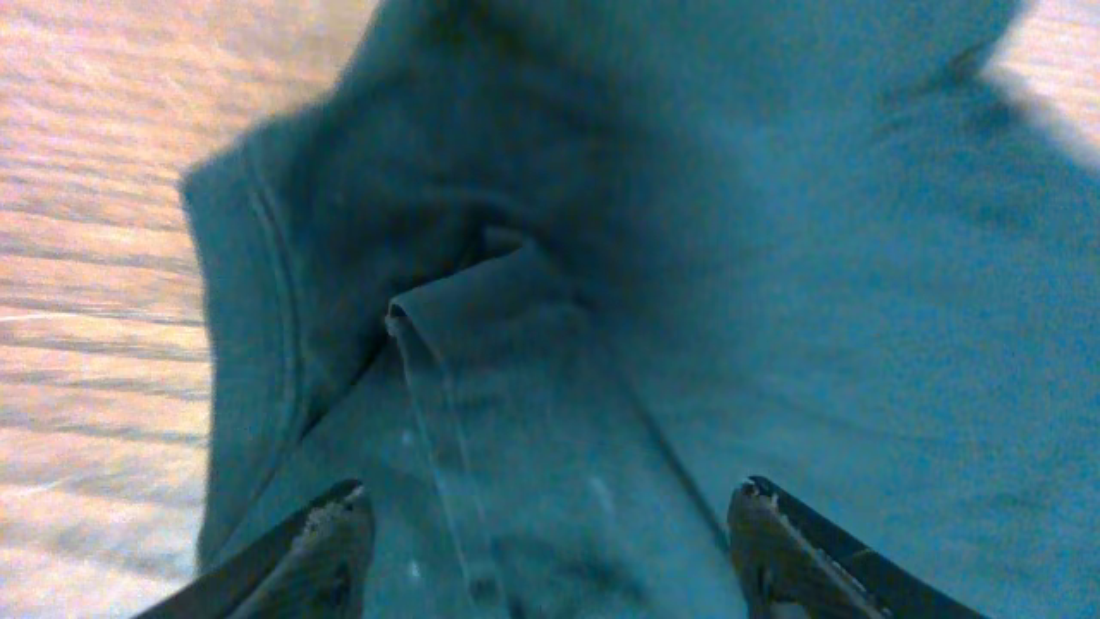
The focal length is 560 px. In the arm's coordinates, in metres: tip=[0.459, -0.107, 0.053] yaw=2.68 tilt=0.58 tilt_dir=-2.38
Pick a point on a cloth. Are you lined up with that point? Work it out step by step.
Cloth: pixel (655, 248)
Spot straight below the gripper: (504, 451)
Error right in the picture ≈ 0.042 m
Error up in the picture ≈ 0.057 m
Picture right, in the arm's axes = (cos(yaw), sin(yaw)) = (cos(2.68), sin(2.68)) = (-0.895, 0.445)
Picture up, in the arm's axes = (-sin(yaw), cos(yaw)) = (-0.445, -0.895)
Move = error right × picture right + error up × picture up = 0.042 × (-0.895, 0.445) + 0.057 × (-0.445, -0.895) = (-0.063, -0.032) m
New position = tip + move = (0.459, -0.107) + (-0.063, -0.032) = (0.396, -0.139) m
Distance to move = √((-0.063)² + (-0.032)²) = 0.071 m
Lined up (within 0.02 m)? 0.071 ≥ 0.02, so no
